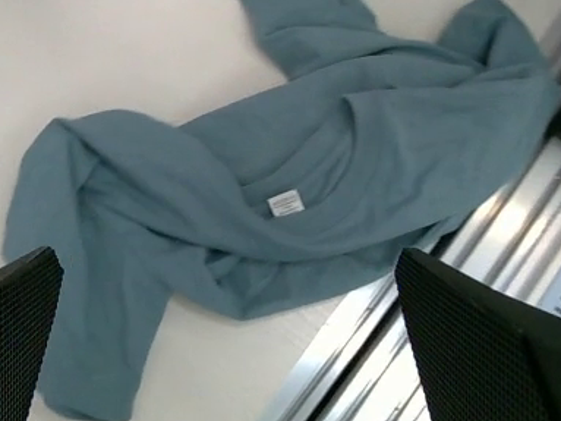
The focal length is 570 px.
am i right that the spot at pixel [447, 358] is further from camera than the spot at pixel [487, 65]
Answer yes or no. No.
I want to know how far the spot at pixel [441, 43] is from the camera. Approximately 56.1 centimetres.
Work out how far the spot at pixel [391, 352] is from the camera's viewpoint. Approximately 49.4 centimetres.
How far is the spot at pixel [447, 358] from the spot at pixel [441, 43]? Approximately 49.4 centimetres.
Let me know the depth of the spot at pixel [418, 71]. Approximately 48.7 centimetres.
How far off is the spot at pixel [391, 352] from the spot at pixel [487, 65]? Approximately 26.9 centimetres.
